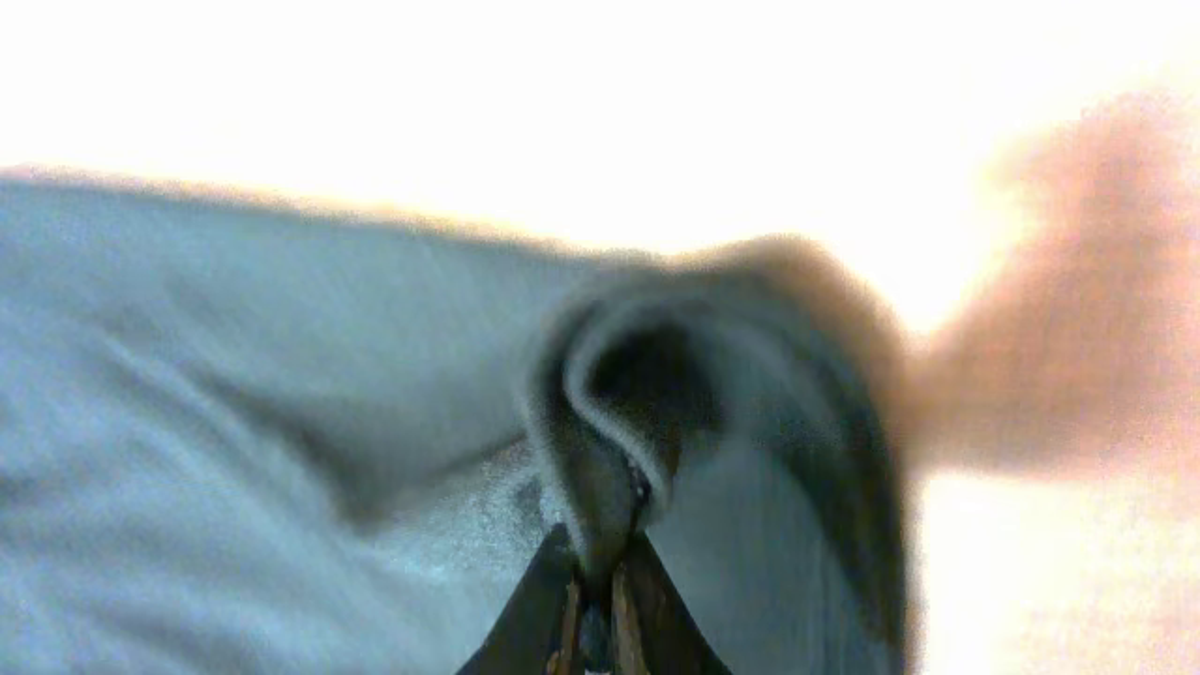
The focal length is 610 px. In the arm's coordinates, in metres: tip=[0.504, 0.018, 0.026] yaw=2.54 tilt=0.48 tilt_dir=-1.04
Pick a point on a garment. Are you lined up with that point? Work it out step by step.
Garment: at (293, 430)
Where the gripper would land: (654, 485)
Error right in the picture: about -0.113 m
Error up in the picture: about -0.012 m (measured in the arm's xy plane; from this camera angle, the point appears above the landing spot)
Picture right, in the arm's axes = (cos(yaw), sin(yaw)) = (cos(2.54), sin(2.54)) = (-0.824, 0.566)
Picture up, in the arm's axes = (-sin(yaw), cos(yaw)) = (-0.566, -0.824)
Move = error right * picture right + error up * picture up = -0.113 * (-0.824, 0.566) + (-0.012) * (-0.566, -0.824) = (0.100, -0.054) m
New position = tip + move = (0.504, 0.018) + (0.100, -0.054) = (0.604, -0.036) m
Length of the move = sqrt(0.100^2 + (-0.054)^2) = 0.114 m
Lined up (within 0.02 m)? 0.114 >= 0.02, so no
